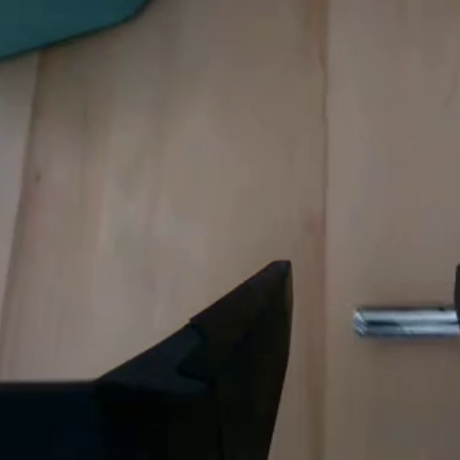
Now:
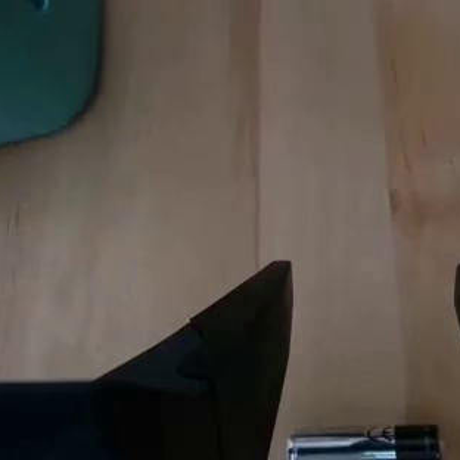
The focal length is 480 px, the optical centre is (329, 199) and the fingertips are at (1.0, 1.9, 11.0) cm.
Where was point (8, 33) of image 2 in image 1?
out of view
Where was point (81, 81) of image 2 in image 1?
out of view
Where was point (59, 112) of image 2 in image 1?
out of view
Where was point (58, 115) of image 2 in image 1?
[122, 5]
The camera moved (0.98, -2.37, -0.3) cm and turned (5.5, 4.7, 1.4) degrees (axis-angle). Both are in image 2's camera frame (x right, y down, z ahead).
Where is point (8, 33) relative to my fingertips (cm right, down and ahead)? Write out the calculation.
Match in image 1: out of view, so can't triangulate
Estimated depth ≈ 15.9 cm
Right of the camera ≈ -10.8 cm
Down from the camera ≈ -5.6 cm
From the fingertips = (right, down, depth) - fingertips = (-10.8, -5.6, 15.9) - (1.0, 1.9, 11.0) = (-11.8, -7.5, 4.9) cm
Between the fingers? no
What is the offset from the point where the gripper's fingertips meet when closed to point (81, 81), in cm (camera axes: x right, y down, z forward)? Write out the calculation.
Match in image 1: out of view, so can't triangulate
Estimated depth ≈ 19.7 cm
Right of the camera = (x - centre x) * depth / focal length = (81 - 329) * 19.7 / 480 = -10.2 cm
Down from the camera = (y - centre y) * depth / focal length = (81 - 199) * 19.7 / 480 = -4.8 cm
From the fingertips = (right, down, depth) - fingertips = (-10.2, -4.8, 19.7) - (1.0, 1.9, 11.0) = (-11.2, -6.7, 8.7) cm
Between the fingers? no
